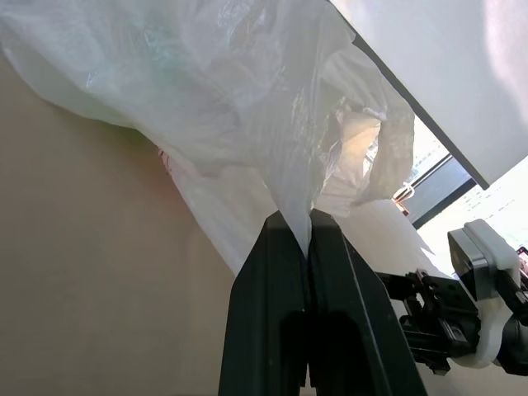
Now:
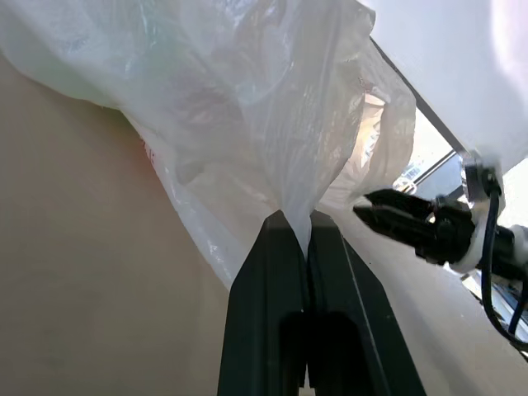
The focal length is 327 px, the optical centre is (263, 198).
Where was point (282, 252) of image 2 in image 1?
on the gripper
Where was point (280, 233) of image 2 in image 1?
on the gripper
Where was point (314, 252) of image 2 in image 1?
on the gripper
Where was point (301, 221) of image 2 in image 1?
on the gripper
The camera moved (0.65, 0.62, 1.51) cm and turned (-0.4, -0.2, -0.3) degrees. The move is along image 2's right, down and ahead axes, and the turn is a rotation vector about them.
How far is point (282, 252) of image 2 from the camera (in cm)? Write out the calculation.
Same point in image 1: it moves with the camera, so can't triangulate
Depth by eye: about 7.1 cm
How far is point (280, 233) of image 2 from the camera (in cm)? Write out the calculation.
Same point in image 1: it moves with the camera, so can't triangulate
Depth by eye: about 7.6 cm
